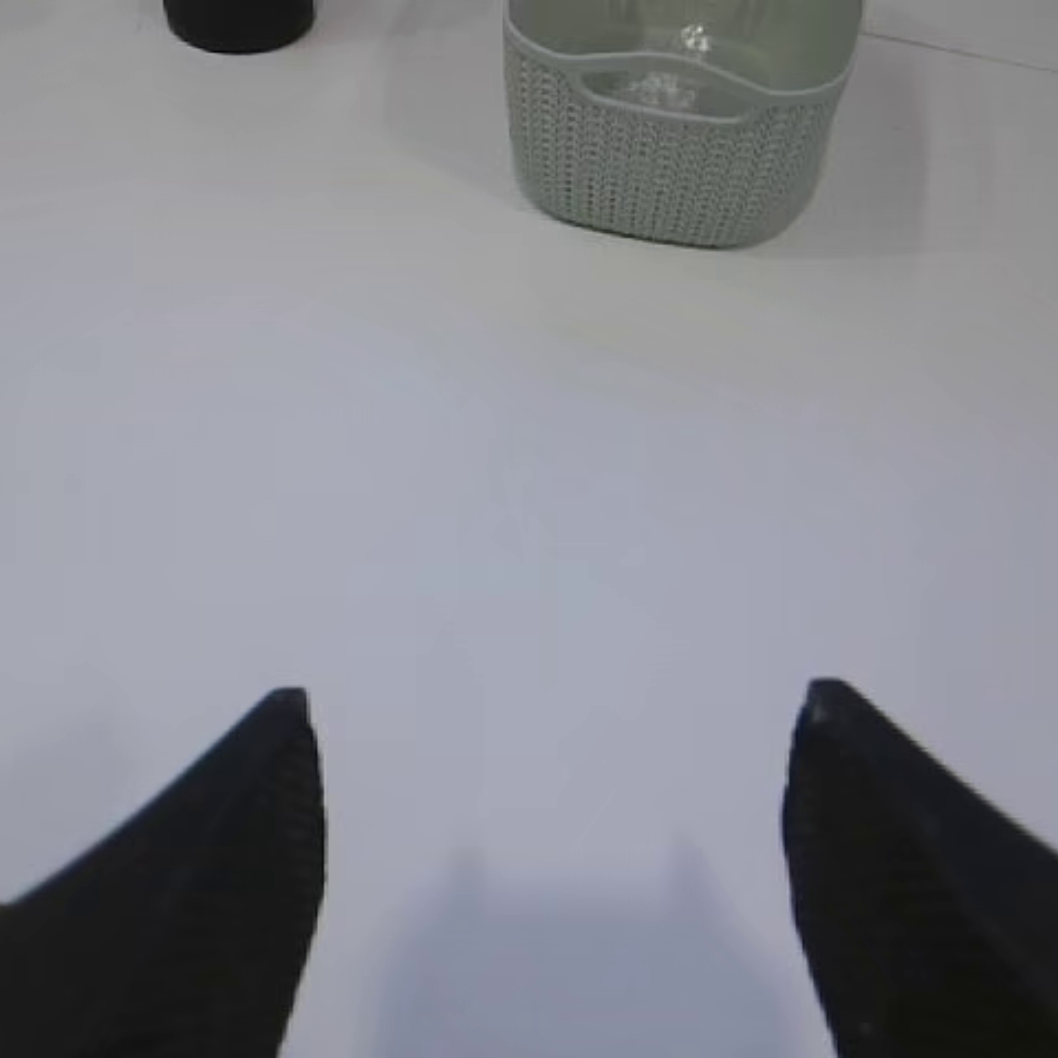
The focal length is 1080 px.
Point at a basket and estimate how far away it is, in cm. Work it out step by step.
Position in the image: (679, 142)
Edge pixels: (510, 124), (832, 124)
Apparent span = 832 - 510 = 322 px
Real span ≈ 13.9 cm
Distance from the camera = focal length * real span / apparent span = 1080 * 13.9 / 322 = 46.6 cm
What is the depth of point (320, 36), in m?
0.590
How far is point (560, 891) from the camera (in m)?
0.321
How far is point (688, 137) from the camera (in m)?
0.448
